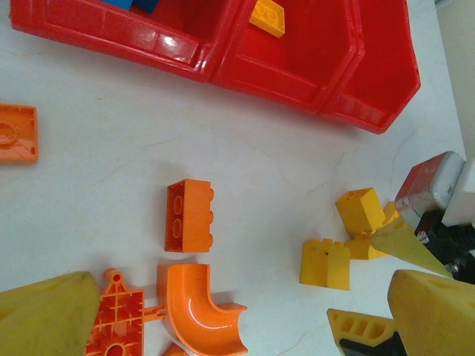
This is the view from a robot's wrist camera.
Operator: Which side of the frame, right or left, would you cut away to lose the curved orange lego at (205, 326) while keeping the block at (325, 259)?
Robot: left
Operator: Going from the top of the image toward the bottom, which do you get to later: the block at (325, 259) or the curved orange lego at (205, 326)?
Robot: the curved orange lego
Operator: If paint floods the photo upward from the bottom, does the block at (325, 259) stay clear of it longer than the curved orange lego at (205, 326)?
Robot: yes
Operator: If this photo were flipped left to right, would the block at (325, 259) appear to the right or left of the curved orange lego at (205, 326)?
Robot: left
